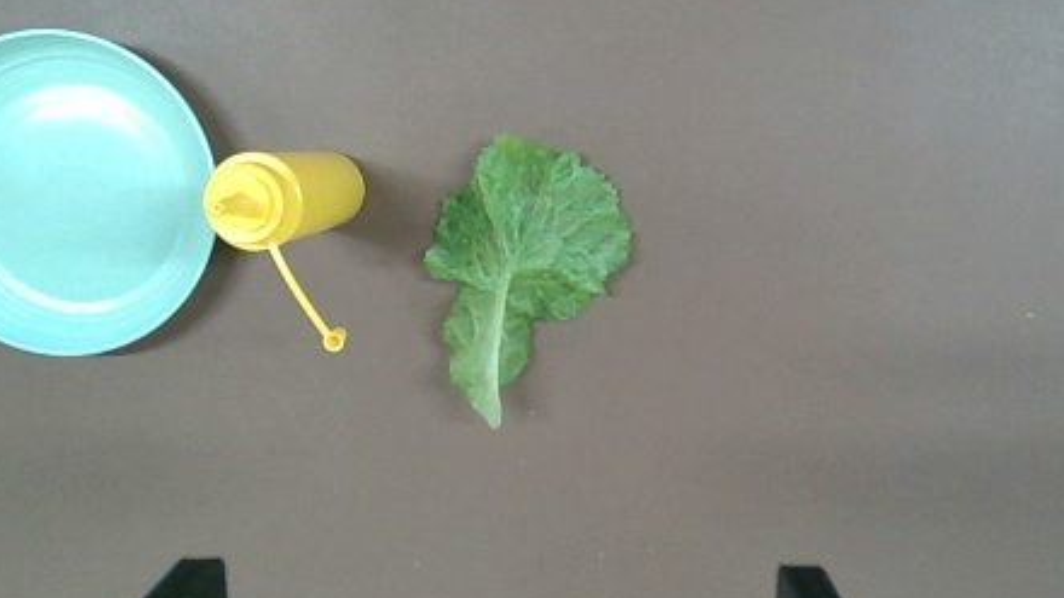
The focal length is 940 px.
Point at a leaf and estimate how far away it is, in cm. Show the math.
Pixel: (530, 243)
Edge pixels: (447, 342), (589, 165)
Span in the image = √((589 - 447)² + (342 - 165)²) = 227 px
True span ≈ 14.2 cm
Depth = focal length × true span / span in the image = 940 × 14.2 / 227 = 58.8 cm
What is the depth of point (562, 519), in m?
0.61
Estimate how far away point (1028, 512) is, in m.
0.60
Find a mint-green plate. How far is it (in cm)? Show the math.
Pixel: (51, 163)
Edge pixels: (49, 29), (58, 353)
Span in the image = √((58 - 49)² + (353 - 29)²) = 324 px
True span ≈ 19.7 cm
Depth = focal length × true span / span in the image = 940 × 19.7 / 324 = 57.2 cm
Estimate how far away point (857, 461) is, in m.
0.60
